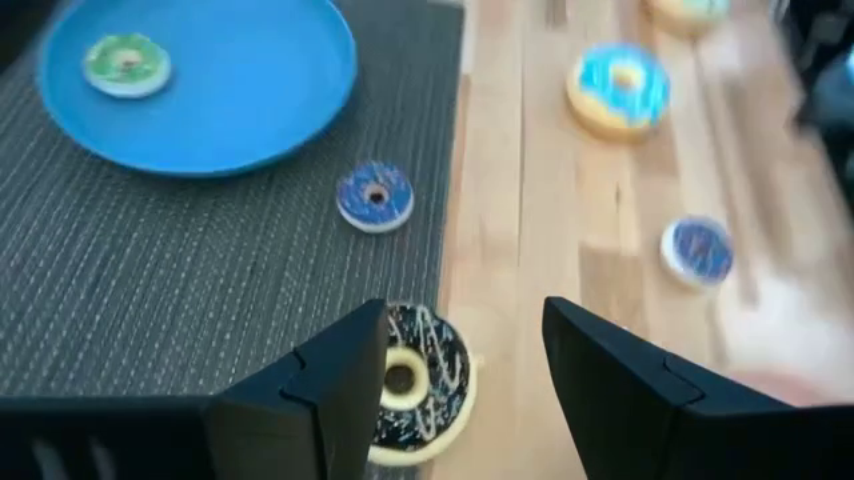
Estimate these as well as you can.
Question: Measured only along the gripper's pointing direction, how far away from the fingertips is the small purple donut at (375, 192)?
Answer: 185 mm

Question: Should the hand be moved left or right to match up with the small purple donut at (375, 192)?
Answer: left

